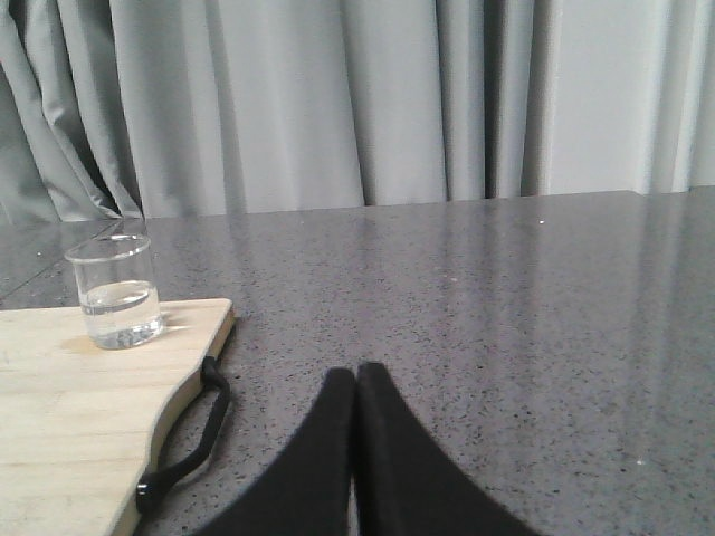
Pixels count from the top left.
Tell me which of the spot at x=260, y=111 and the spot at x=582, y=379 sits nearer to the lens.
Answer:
spot at x=582, y=379
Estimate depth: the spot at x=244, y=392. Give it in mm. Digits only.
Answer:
315
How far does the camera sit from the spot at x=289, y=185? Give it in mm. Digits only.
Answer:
716
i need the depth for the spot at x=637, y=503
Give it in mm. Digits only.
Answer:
225
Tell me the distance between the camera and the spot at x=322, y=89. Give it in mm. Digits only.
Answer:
670
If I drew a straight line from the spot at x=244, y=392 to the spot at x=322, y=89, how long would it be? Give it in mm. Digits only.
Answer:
453
